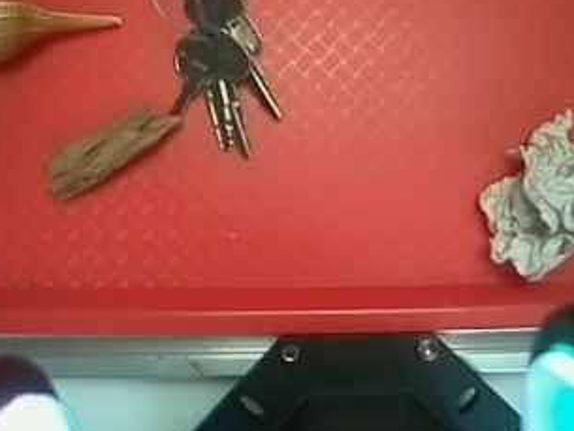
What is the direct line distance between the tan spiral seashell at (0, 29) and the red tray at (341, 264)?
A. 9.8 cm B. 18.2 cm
B

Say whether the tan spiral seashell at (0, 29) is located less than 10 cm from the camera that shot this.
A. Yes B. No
B

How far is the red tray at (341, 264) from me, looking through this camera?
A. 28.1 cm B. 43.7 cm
A

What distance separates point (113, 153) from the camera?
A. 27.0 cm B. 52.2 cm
A

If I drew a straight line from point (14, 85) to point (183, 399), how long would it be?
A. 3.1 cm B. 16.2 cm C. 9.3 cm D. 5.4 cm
B

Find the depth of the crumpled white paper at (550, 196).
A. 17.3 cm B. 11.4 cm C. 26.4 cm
C

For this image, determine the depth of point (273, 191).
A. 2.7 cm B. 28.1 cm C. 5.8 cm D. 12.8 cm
B

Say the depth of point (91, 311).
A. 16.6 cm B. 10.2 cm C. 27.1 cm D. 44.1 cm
C

